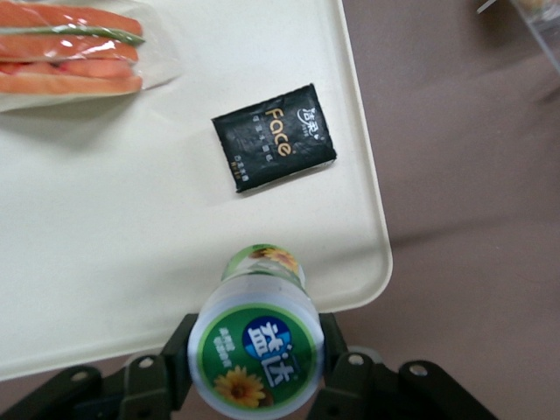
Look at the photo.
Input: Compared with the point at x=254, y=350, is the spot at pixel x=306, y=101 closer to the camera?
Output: Nope
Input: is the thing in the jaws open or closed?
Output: The container's lid is closed.
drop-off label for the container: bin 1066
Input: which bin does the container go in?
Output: bin 1066
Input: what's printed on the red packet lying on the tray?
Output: The packet is black rather than red, and it has "Face" printed on it along with some Chinese characters.
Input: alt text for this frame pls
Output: A robot gripper holds a white and green container over a pale tray with a black packet and a clear-wrapped food item.
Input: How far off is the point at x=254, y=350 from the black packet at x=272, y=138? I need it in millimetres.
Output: About 142 millimeters
